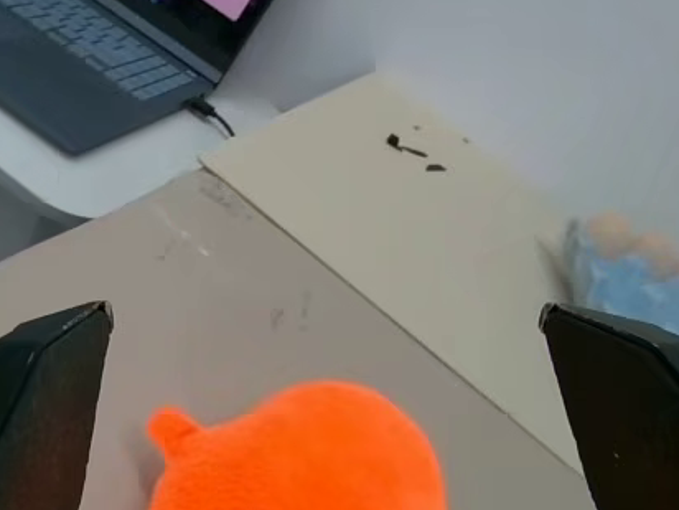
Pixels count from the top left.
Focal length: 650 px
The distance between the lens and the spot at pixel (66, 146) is 41.2 cm.
